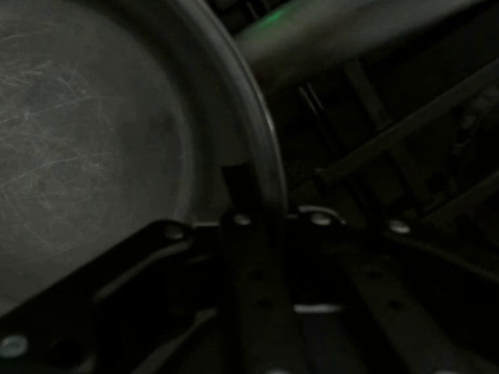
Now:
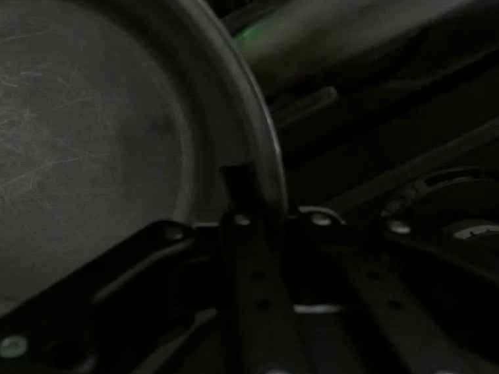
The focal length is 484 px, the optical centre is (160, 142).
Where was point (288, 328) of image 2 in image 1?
on the gripper
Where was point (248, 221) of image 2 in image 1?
on the gripper
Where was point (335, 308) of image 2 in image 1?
on the gripper
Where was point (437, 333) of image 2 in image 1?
on the gripper
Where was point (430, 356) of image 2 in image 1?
on the gripper
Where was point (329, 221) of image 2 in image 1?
on the gripper
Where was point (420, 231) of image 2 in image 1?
on the gripper
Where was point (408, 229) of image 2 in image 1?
on the gripper
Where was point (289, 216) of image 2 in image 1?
on the gripper
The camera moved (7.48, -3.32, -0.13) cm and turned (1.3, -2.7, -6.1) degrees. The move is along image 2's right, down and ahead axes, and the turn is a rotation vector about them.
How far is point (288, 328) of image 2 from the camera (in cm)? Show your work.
Match in image 1: it moves with the camera, so can't triangulate
Depth by eye ≈ 8.0 cm
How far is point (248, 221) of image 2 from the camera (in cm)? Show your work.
Match in image 1: it moves with the camera, so can't triangulate
Depth by eye ≈ 12.7 cm
